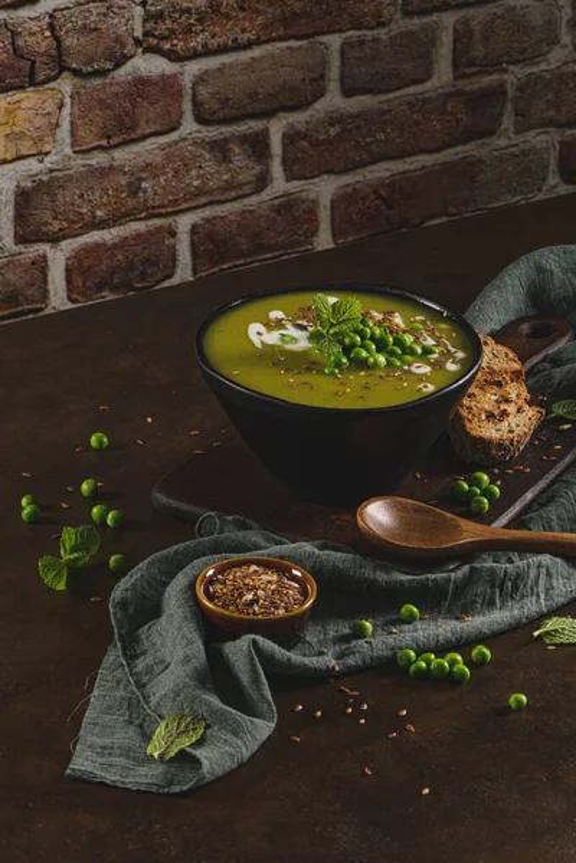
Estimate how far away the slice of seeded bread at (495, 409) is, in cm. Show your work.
Endpoints: (512, 350), (471, 464)
Real span ≈ 6.7 cm
Apparent span = sqrt((512 - 471)^2 + (464 - 350)^2) = 121 px
Focal length ≈ 2330 px
Distance = focal length * real span / apparent span = 2330 * 6.7 / 121 = 129.0 cm
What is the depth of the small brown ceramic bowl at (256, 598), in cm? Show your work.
Endpoints: (194, 594), (317, 594)
Real span ≈ 5.9 cm
Apparent span = 317 - 194 = 123 px
Distance = focal length * real span / apparent span = 2330 * 5.9 / 123 = 111.8 cm
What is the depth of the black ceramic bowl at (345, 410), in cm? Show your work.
Endpoints: (197, 356), (482, 356)
Real span ≈ 14.7 cm
Apparent span = 482 - 197 = 285 px
Distance = focal length * real span / apparent span = 2330 * 14.7 / 285 = 120.2 cm
